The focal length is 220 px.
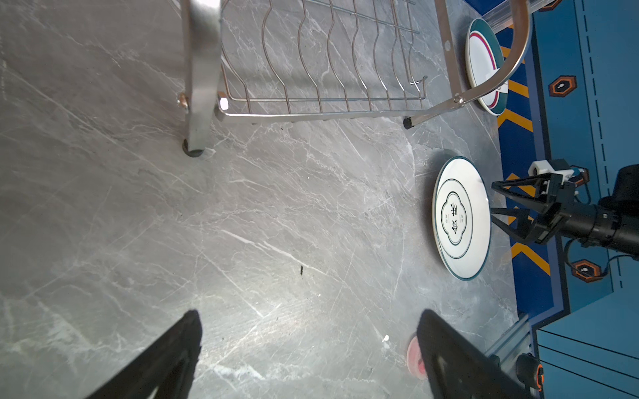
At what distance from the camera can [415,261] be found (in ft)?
1.12

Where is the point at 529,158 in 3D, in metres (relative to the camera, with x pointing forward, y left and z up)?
(0.565, -0.551, 0.088)

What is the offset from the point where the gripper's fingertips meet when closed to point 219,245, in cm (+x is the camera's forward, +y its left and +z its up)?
(10.3, 8.0, 1.0)

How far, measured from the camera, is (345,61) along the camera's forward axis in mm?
295

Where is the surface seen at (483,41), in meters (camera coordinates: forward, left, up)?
(0.517, -0.397, 0.333)

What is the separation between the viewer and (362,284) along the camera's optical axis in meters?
0.28

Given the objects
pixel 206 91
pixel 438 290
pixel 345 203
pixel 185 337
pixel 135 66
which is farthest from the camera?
pixel 438 290

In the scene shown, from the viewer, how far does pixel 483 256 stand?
44.8cm

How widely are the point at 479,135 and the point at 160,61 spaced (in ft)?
1.94

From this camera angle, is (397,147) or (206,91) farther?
(397,147)

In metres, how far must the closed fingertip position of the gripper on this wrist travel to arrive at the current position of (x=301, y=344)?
0.17

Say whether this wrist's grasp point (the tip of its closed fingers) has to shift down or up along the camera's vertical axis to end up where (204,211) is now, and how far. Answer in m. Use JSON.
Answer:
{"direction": "up", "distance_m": 0.038}

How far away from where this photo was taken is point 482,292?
0.45 meters

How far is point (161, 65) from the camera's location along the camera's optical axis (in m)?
0.18

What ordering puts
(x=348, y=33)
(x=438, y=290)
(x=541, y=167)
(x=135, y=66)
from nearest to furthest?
(x=135, y=66) < (x=348, y=33) < (x=438, y=290) < (x=541, y=167)

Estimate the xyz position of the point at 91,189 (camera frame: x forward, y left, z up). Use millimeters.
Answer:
(156, 153, 4)

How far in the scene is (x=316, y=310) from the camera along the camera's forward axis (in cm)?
24.5

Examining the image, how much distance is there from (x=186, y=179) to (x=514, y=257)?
0.78m

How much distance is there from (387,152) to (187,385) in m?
0.32

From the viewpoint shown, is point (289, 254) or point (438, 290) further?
point (438, 290)

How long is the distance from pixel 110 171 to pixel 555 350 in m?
0.90

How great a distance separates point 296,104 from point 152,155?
0.477 ft

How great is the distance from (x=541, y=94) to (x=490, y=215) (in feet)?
1.13

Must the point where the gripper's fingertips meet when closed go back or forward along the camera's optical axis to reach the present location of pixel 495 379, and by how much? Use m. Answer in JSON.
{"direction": "back", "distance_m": 0.033}

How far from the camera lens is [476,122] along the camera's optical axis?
1.625 feet

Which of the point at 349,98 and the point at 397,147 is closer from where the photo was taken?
the point at 349,98

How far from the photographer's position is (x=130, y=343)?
16.1cm
